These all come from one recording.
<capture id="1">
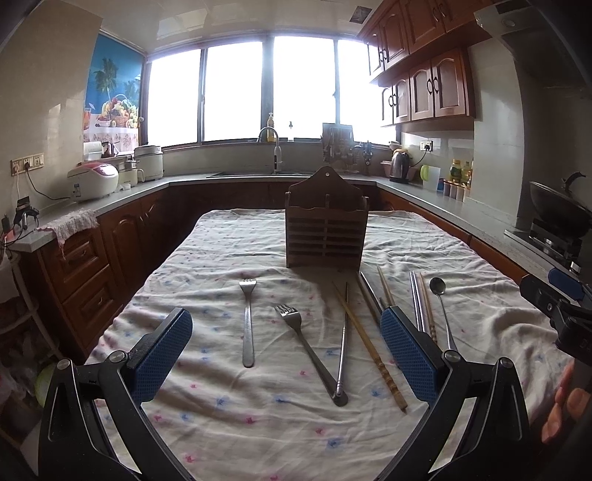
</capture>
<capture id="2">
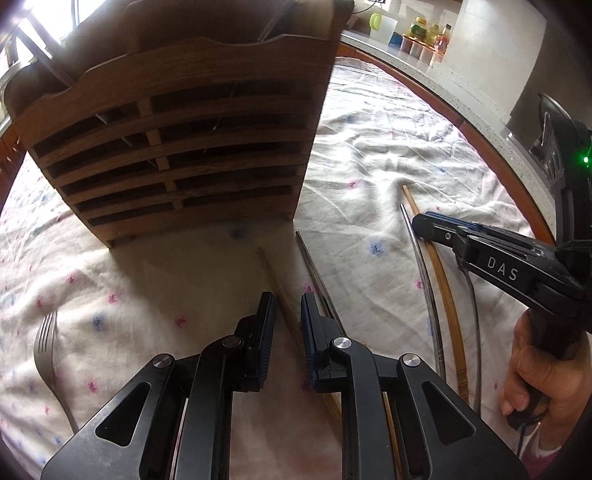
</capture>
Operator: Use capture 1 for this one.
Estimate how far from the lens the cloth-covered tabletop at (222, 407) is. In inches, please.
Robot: Estimated at 6.5 in.
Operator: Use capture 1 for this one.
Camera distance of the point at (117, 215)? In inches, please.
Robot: 35.6 in, roughly.
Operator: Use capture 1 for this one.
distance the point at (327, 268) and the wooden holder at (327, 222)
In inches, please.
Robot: That's roughly 3.6 in.
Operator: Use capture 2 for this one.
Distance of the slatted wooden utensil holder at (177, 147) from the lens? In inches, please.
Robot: That's 3.4 in.
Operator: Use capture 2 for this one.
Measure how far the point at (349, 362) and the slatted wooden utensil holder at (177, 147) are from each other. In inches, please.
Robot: I get 4.3 in.
